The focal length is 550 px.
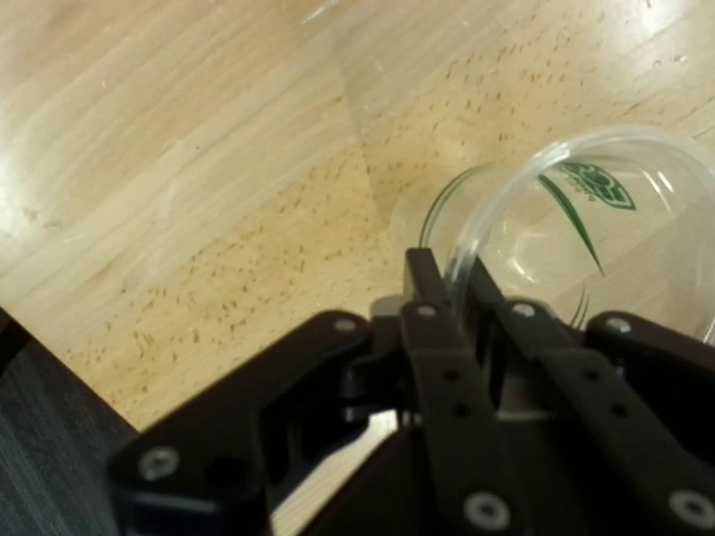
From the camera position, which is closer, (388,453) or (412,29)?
(388,453)

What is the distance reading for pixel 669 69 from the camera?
0.250 m

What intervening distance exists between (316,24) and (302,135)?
45mm

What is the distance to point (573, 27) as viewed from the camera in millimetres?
239

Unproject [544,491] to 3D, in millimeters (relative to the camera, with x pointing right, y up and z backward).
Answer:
(27, -32, -79)

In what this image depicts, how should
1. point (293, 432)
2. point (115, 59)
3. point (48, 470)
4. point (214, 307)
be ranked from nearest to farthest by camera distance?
1. point (293, 432)
2. point (115, 59)
3. point (214, 307)
4. point (48, 470)

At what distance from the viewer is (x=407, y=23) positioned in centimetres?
23.0

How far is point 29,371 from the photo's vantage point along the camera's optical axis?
3.462 ft

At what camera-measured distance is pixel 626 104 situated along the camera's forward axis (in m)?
0.252

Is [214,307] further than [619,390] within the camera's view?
Yes

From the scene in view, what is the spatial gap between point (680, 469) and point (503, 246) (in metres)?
0.199

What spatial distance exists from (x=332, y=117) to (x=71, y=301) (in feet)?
0.474

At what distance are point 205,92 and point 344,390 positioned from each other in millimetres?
162

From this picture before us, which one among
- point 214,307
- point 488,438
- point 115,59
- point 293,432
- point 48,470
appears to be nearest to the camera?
point 488,438

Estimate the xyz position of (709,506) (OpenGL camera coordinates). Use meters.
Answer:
(0.043, -0.029, -0.068)

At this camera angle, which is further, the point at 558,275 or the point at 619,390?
the point at 558,275

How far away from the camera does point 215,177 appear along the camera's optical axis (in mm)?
238

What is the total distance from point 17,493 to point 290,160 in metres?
1.240

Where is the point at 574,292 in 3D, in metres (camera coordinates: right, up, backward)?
(0.108, -0.012, -0.274)

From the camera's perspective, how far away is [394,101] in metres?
0.239

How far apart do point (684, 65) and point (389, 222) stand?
0.150m

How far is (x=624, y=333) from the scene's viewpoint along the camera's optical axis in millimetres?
116

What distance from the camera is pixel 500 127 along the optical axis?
24.8cm
